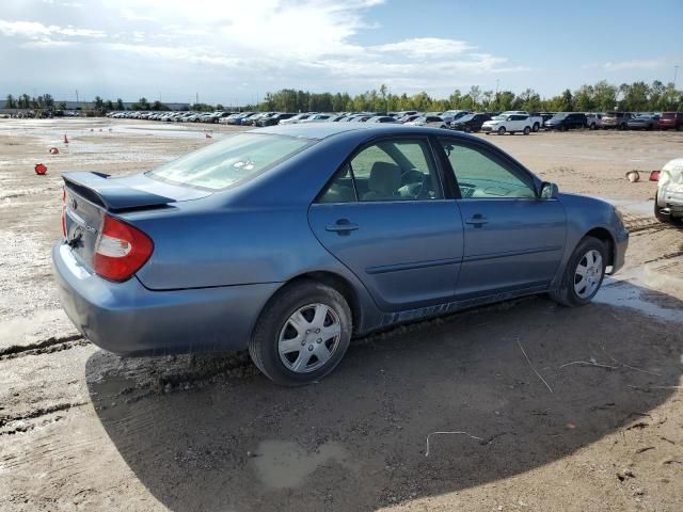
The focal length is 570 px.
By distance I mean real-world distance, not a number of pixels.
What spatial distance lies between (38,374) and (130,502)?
159 centimetres

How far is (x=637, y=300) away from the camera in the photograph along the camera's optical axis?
5.52 m

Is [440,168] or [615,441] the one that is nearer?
[615,441]

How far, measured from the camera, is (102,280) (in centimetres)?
311

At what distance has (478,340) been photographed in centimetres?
448

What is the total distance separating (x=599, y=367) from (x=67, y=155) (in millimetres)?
22059

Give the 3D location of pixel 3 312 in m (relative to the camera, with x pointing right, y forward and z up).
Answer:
(-2.84, 4.79, -0.47)

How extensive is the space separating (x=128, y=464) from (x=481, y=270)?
2784 millimetres

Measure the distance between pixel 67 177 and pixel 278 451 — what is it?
2.31 m

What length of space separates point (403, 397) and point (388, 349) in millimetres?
736

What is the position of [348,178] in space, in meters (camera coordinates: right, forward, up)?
(0.05, 3.75, 0.51)

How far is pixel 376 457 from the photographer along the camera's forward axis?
2.98 m

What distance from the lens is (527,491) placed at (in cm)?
276

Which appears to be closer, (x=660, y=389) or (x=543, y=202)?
(x=660, y=389)

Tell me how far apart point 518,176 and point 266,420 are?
9.44 feet

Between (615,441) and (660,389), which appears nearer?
(615,441)

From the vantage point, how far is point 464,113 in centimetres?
5003

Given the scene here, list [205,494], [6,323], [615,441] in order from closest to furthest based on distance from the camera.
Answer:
[205,494] → [615,441] → [6,323]

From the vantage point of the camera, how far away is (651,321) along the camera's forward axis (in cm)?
498

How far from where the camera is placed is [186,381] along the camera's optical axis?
3.71m

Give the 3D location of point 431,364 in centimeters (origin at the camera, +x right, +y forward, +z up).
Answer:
(64, 406, -77)

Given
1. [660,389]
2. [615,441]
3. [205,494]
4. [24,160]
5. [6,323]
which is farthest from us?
[24,160]

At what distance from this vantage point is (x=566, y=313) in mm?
5141
